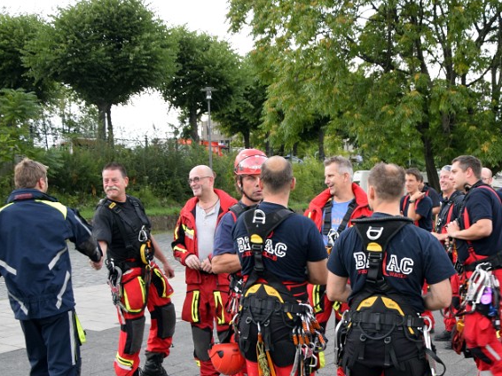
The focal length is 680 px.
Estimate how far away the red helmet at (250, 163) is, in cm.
512.5
